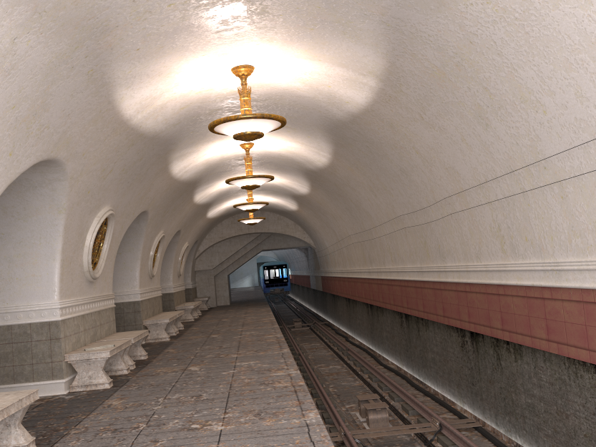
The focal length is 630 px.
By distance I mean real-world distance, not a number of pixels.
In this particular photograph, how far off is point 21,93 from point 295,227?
22.0m

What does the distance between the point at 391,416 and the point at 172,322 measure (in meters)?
7.20

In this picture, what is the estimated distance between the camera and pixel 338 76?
8.10 meters

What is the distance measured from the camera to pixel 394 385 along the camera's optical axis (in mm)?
11275

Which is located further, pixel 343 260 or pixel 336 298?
pixel 336 298

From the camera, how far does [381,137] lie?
9.59m

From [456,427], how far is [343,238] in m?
10.8

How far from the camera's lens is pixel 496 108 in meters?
6.20

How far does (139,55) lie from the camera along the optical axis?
665 centimetres

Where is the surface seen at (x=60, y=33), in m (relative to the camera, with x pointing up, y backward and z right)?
(1.59, -5.27, -1.99)

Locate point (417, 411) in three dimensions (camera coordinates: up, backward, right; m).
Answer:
(-2.84, -9.62, 1.80)

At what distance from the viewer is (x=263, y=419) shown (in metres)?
5.93

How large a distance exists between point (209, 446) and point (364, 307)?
43.5 feet

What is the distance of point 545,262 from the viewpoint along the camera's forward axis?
6.43 meters

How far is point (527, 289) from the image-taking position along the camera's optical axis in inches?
274

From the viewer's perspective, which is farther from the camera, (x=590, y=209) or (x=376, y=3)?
(x=376, y=3)

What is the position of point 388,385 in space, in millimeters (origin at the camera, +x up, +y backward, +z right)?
(-2997, -11798, 1683)

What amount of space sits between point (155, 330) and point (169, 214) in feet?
9.80

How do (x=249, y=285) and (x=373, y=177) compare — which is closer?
(x=373, y=177)

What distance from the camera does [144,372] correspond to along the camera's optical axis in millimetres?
9641

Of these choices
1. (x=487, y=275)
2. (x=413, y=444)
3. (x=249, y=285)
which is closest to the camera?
(x=487, y=275)

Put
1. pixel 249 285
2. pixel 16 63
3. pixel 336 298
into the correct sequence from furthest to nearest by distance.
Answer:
1. pixel 249 285
2. pixel 336 298
3. pixel 16 63

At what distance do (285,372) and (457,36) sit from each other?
16.2 ft
